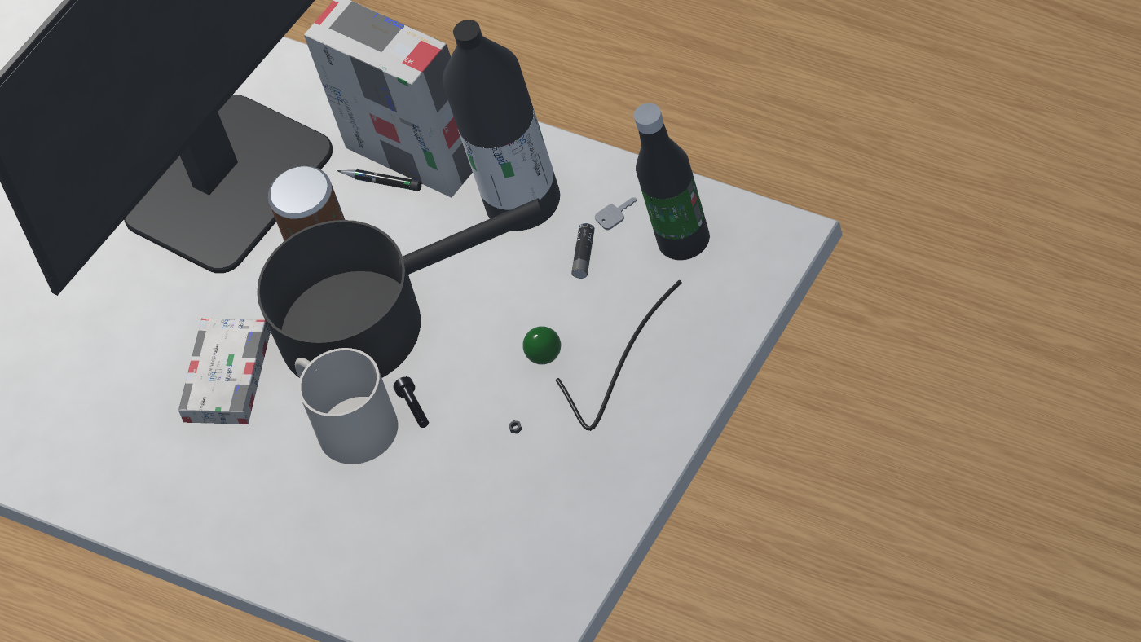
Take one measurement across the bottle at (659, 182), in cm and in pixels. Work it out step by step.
Physical size ≈ 6.0 cm
Endpoints: (640, 188), (692, 173)
Apparent size = sqrt((692 - 640)^2 + (188 - 173)^2) = 54 px
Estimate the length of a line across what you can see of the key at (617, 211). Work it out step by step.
Physical size ≈ 5.2 cm
Endpoints: (599, 224), (636, 198)
Apparent size = sqrt((636 - 599)^2 + (224 - 198)^2) = 45 px
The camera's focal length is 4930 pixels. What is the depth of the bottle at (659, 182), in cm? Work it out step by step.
Depth = focal length * physical size / apparent size = 4930 * 6.0 / 54 = 547.8 cm
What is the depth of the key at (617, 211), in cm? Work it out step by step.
Depth = focal length * physical size / apparent size = 4930 * 5.2 / 45 = 569.7 cm
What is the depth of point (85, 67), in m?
5.414
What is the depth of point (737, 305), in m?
5.505
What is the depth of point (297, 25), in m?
6.716
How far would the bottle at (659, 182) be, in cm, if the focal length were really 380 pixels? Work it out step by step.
Depth = focal length * physical size / apparent size = 380 * 6.0 / 54 = 42.2 cm
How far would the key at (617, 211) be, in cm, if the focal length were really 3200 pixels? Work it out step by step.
Depth = focal length * physical size / apparent size = 3200 * 5.2 / 45 = 369.8 cm
